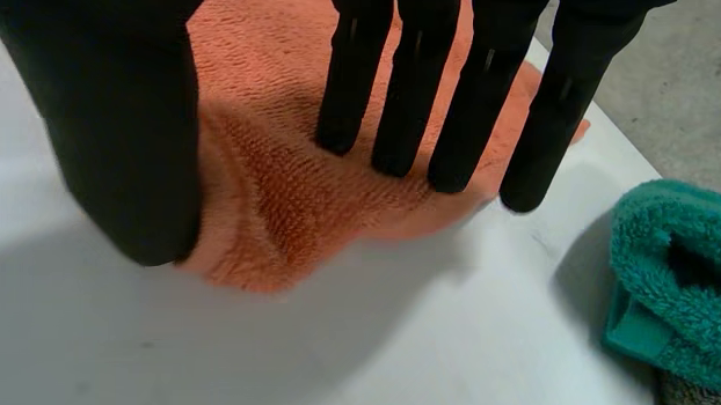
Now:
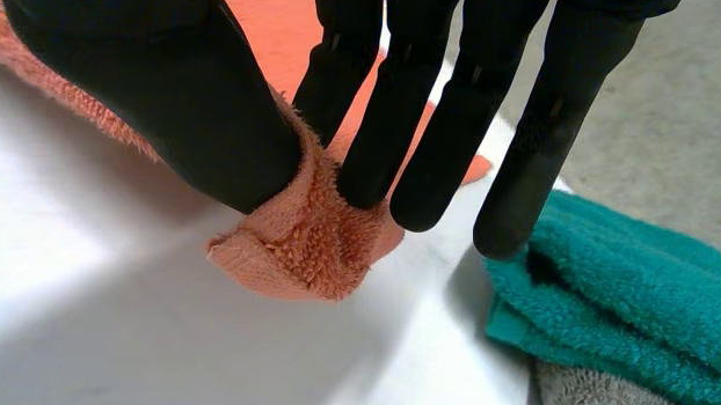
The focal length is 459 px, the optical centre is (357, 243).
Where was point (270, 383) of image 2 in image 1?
[351, 372]
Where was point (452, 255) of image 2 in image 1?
[559, 244]
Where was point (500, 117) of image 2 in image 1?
[598, 107]
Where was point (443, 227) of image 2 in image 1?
[549, 212]
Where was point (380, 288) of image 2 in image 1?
[481, 272]
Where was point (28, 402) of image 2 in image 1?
[48, 359]
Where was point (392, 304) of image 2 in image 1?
[494, 293]
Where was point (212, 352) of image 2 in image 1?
[282, 324]
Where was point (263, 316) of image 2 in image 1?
[345, 288]
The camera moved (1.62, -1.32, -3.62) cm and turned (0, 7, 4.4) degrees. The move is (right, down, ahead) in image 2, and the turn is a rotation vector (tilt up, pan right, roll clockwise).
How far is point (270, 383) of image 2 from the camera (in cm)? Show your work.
Same point in image 1: (351, 372)
Lens distortion: small
Without the rotation = (351, 372) rotated by (0, -7, -4.4) degrees = (305, 375)
Disparity in x = 305 - 270 = 35 px
Pixels from centre = 305 - 357 = -52 px
Depth = (focal length * move right - pixels from centre * move ahead) / disparity = (459 * 1.62 - (-52) * (-3.62)) / 35 = (743.58 - 188.24) / 35 = 555.34 / 35 = 15.9 cm
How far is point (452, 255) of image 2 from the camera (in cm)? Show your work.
Same point in image 1: (559, 244)
Lens distortion: small
Without the rotation = (559, 244) rotated by (0, -7, -4.4) degrees = (495, 231)
Disparity in x = 495 - 452 = 43 px
Pixels from centre = 495 - 357 = 138 px
Depth = (focal length * move right - pixels from centre * move ahead) / disparity = (459 * 1.62 - 138 * (-3.62)) / 43 = (743.58 - (-499.56)) / 43 = 1243.14 / 43 = 28.9 cm
